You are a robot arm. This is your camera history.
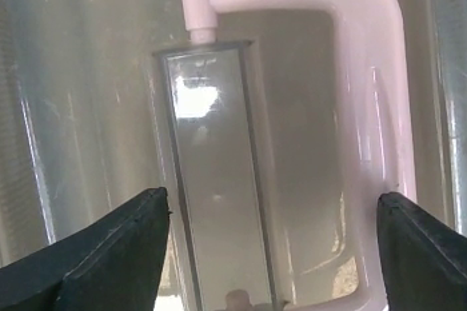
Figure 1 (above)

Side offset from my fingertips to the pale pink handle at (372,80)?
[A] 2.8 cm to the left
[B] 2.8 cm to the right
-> B
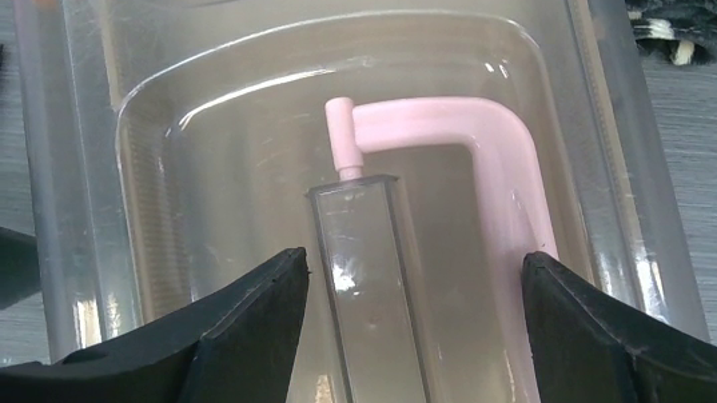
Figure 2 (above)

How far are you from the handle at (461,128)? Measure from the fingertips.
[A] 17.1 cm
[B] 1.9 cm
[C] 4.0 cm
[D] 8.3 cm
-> C
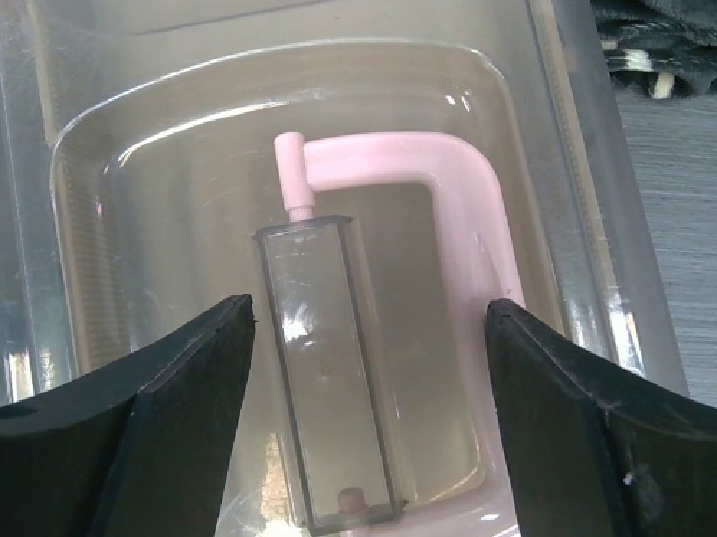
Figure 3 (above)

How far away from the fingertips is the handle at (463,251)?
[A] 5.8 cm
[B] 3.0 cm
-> B
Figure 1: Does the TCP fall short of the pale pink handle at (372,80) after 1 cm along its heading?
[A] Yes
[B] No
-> A
